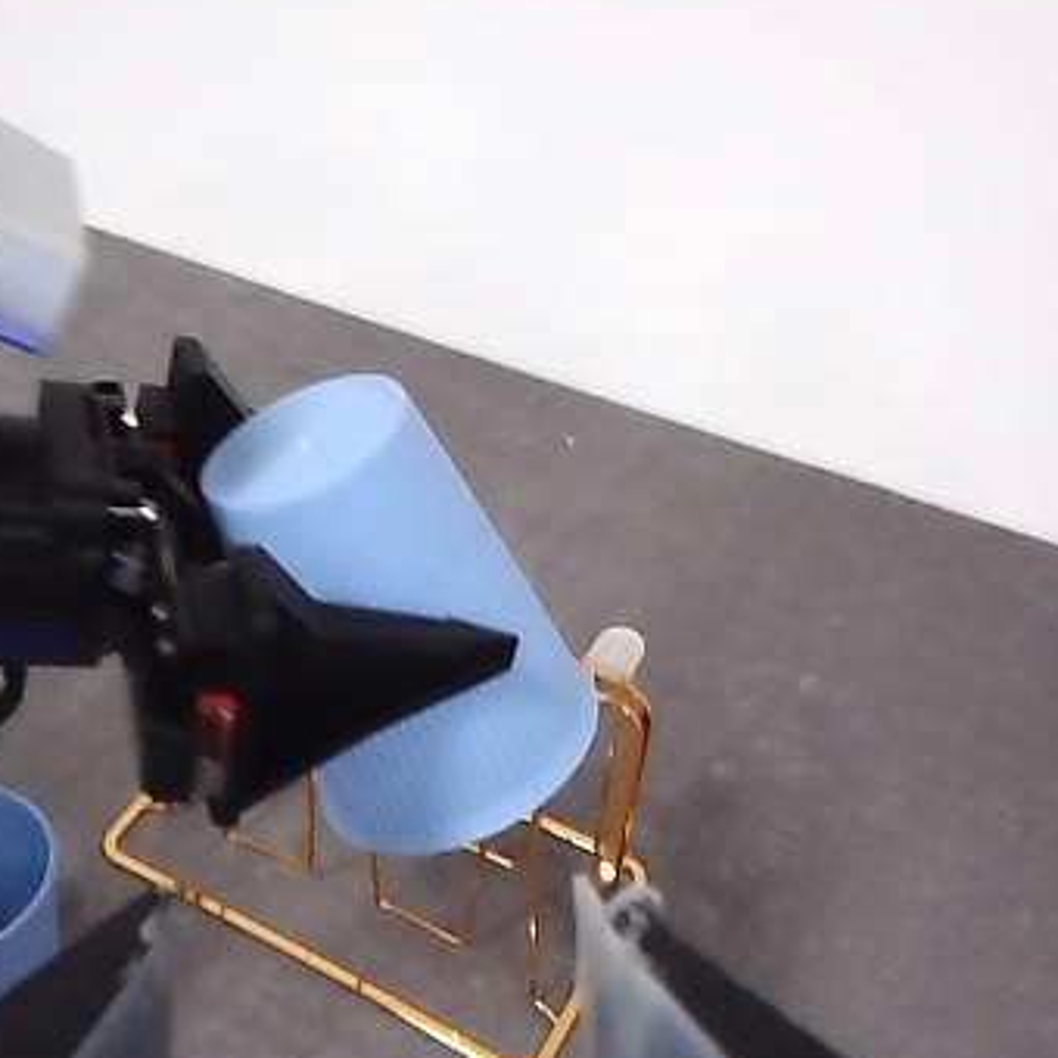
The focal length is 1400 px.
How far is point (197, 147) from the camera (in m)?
0.983
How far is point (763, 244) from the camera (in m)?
0.823
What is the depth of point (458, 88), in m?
0.861
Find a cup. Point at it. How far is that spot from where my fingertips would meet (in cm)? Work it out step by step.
Where the fingertips would meet: at (399, 922), depth ≈ 13.4 cm
Cup: at (337, 477), depth ≈ 32.7 cm
Ahead = object depth - fingertip depth = 32.7 - 13.4 = 19.3 cm
Right of the fingertips ≈ -1.5 cm
Down from the fingertips ≈ -6.7 cm
Straight-line distance = sqrt(ahead^2 + right^2 + down^2) = sqrt(19.3^2 + (-1.5)^2 + (-6.7)^2) = 20.5 cm
